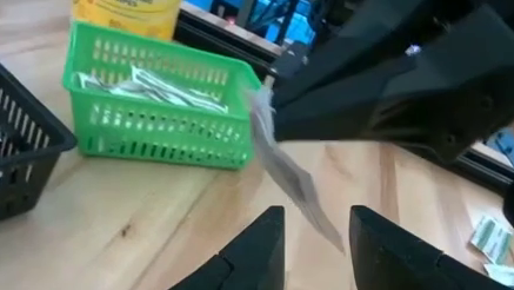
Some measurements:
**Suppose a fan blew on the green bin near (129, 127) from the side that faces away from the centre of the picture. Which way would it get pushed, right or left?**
right

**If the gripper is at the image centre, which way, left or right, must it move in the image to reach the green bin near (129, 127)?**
left

